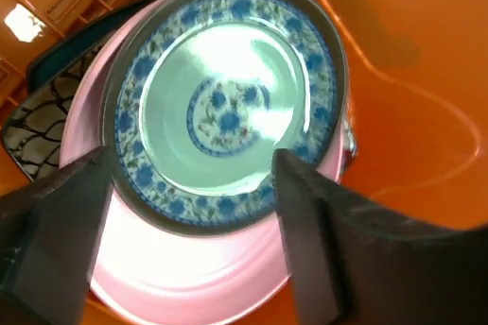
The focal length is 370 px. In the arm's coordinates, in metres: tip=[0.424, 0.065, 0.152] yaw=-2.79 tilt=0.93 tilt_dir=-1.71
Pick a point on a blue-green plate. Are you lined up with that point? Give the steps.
Blue-green plate: pixel (226, 106)
Where the gripper would land, going straight down: (148, 140)
Offset right in the picture ~ 0.045 m
Offset up in the picture ~ 0.015 m
Picture right, in the arm's axes = (cos(yaw), sin(yaw)) = (cos(-2.79), sin(-2.79)) = (-0.939, -0.344)
Picture up, in the arm's axes = (-sin(yaw), cos(yaw)) = (0.344, -0.939)
Move = offset right * picture right + offset up * picture up = 0.045 * (-0.939, -0.344) + 0.015 * (0.344, -0.939) = (-0.037, -0.030) m
Target = tip + move = (0.424, 0.065) + (-0.037, -0.030) = (0.387, 0.035) m
Distance to move = sqrt((-0.037)**2 + (-0.030)**2) = 0.048 m
Lined up (within 0.02 m)? 0.048 >= 0.02, so no
